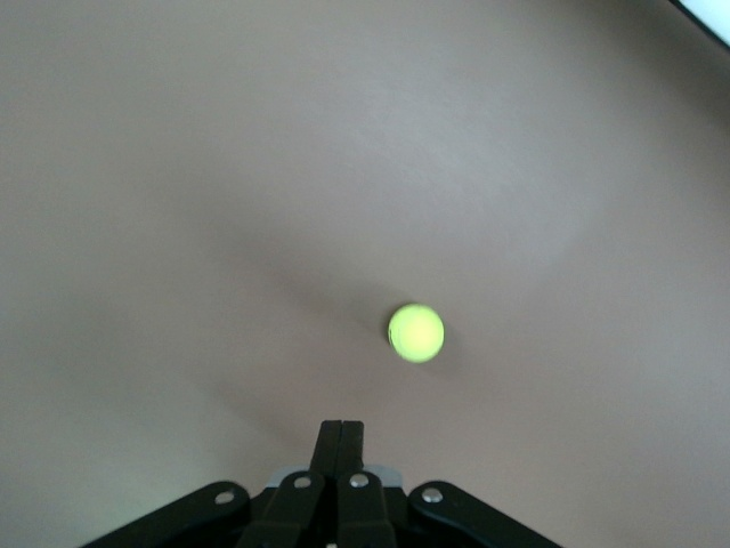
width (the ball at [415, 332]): 6.8 cm
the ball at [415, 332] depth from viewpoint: 47.8 cm
